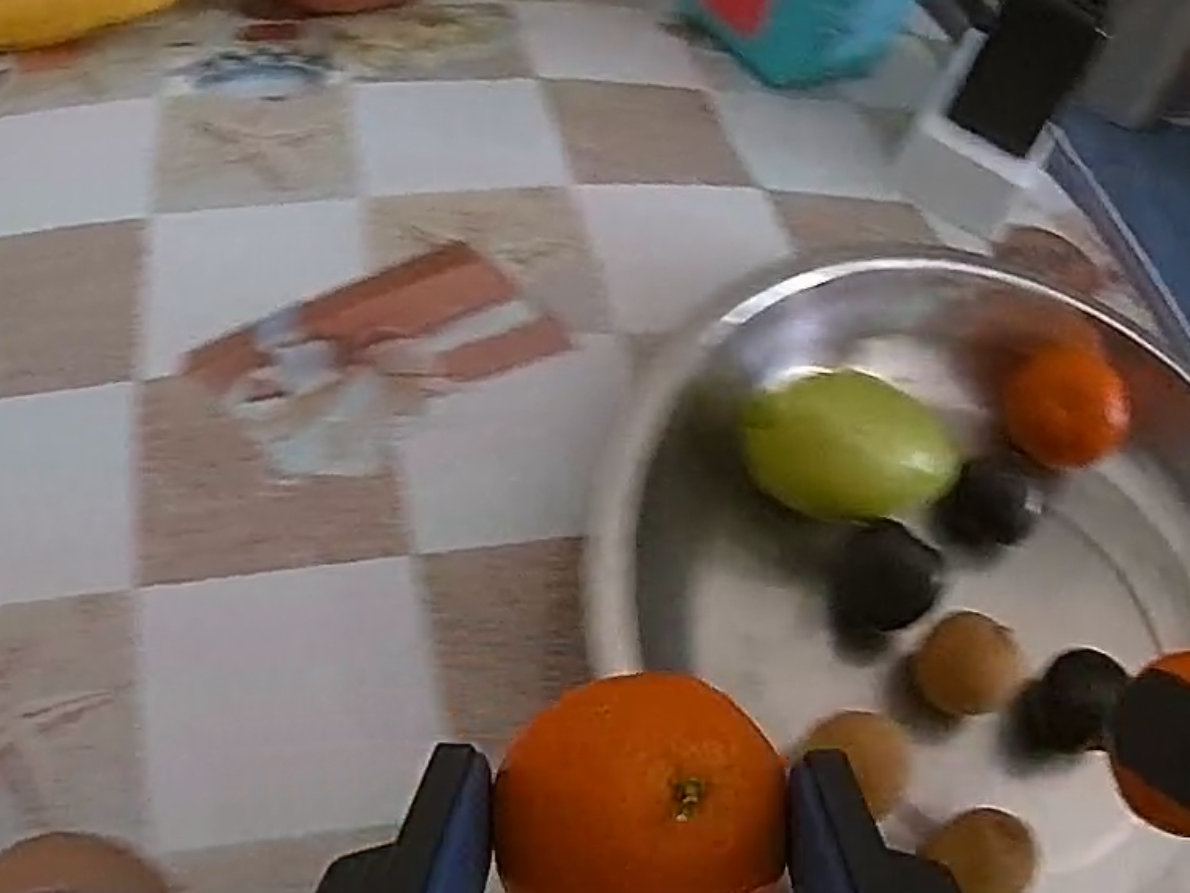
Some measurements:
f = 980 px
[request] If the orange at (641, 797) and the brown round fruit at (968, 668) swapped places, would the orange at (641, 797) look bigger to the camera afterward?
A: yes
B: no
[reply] B: no
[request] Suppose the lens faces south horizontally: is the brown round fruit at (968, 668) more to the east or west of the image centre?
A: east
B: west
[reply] B: west
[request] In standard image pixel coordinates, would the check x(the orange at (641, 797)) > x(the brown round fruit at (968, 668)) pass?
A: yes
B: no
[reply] B: no
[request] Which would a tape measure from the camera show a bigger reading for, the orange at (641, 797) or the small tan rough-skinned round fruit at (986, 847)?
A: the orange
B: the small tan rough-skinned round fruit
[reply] B: the small tan rough-skinned round fruit
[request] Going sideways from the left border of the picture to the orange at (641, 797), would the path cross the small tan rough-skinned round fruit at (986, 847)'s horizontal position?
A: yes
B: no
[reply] B: no
